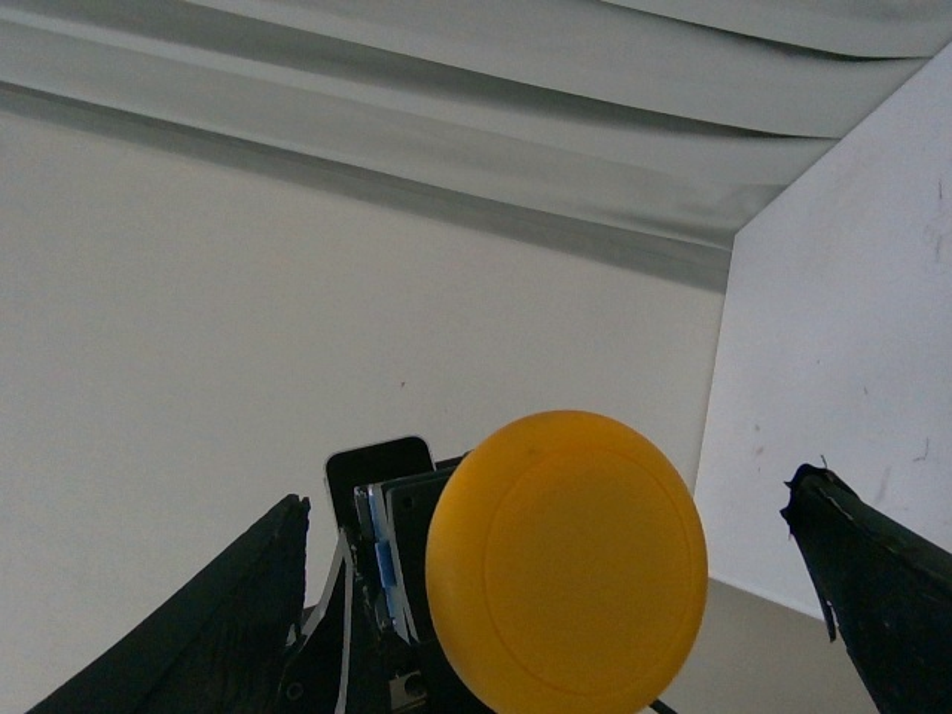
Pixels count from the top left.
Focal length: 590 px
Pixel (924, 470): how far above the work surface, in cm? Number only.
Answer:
0.0
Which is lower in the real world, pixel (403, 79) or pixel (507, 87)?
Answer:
pixel (507, 87)
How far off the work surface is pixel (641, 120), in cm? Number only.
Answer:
20.9
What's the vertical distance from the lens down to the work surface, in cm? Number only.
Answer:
33.3
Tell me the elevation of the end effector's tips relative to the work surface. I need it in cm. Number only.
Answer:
32.0
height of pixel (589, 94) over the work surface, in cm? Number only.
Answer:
27.0
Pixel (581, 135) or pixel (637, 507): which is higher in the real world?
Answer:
pixel (637, 507)
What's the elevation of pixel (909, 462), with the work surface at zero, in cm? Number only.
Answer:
0.0
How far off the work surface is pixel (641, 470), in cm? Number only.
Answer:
30.9
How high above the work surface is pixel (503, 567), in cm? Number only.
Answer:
32.4
